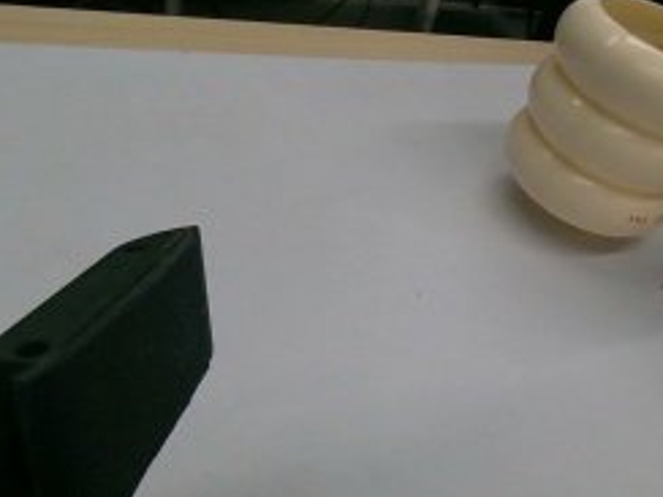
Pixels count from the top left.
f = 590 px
Q: Is the spot at 460,449 or is the spot at 582,245 the farther one from the camera?
A: The spot at 582,245.
Q: Looking at this photo, what's the depth of the spot at 362,484? Measure in cm.
A: 20.1 centimeters.
Q: Would you say the spot at 319,4 or the spot at 74,85 is farther from the camera?
A: The spot at 319,4.
Q: Range to the spot at 444,234? Measure in cm.
A: 30.6 centimeters.
Q: Depth reading at the spot at 476,406? Measure in cm.
A: 23.0 centimeters.
